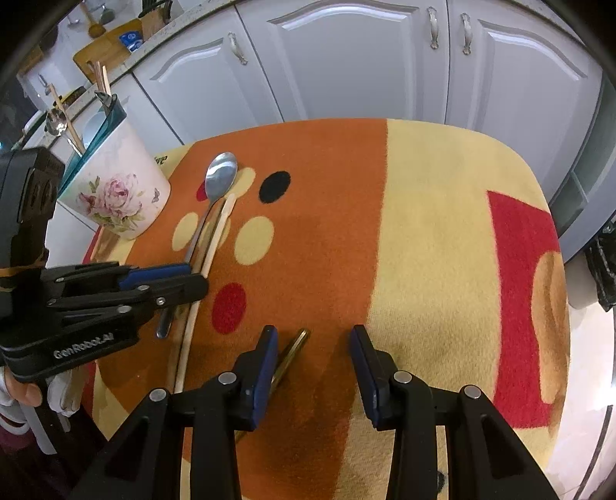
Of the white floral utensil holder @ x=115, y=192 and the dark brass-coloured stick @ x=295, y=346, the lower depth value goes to the dark brass-coloured stick.
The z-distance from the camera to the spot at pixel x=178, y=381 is 137 mm.
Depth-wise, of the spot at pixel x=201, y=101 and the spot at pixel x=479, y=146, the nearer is the spot at pixel x=479, y=146.
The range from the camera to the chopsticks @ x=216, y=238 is 181 mm.
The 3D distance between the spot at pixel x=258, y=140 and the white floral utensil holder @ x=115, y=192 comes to 163 mm.
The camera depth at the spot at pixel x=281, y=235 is 165 mm.
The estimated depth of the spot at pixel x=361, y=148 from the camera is 185 mm.
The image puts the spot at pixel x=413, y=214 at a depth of 147 mm.
